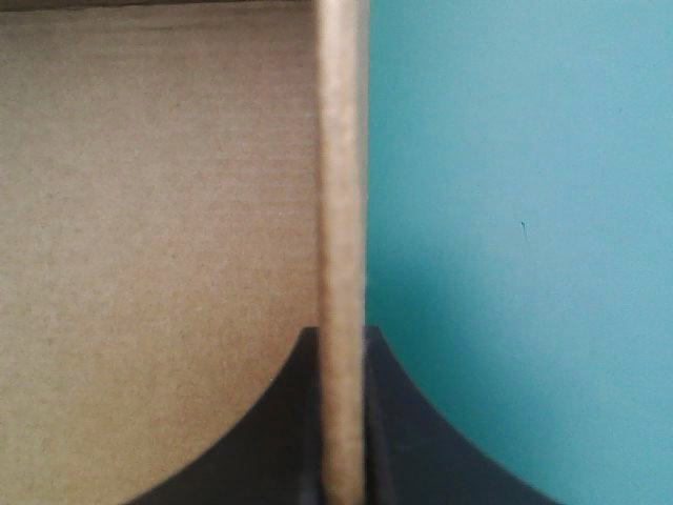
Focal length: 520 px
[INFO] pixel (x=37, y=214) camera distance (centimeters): 16.0
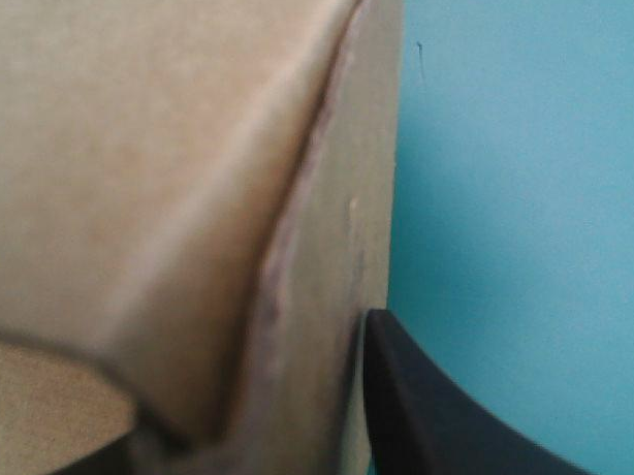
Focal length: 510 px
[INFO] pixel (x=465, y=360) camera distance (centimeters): 21.2
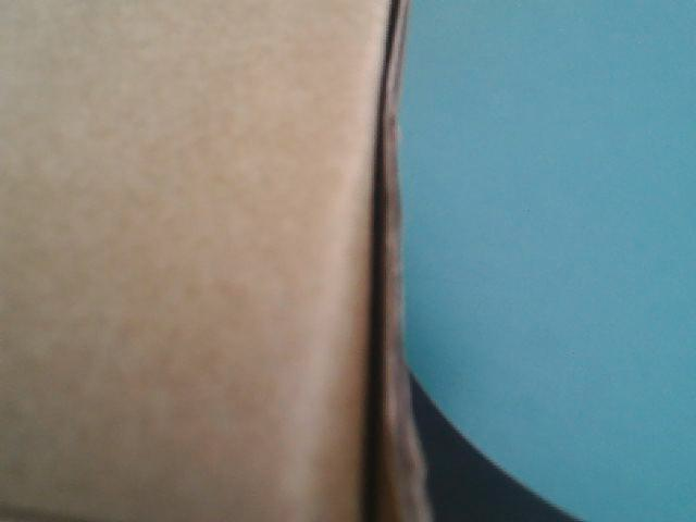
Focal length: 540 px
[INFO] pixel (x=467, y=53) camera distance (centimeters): 30.6
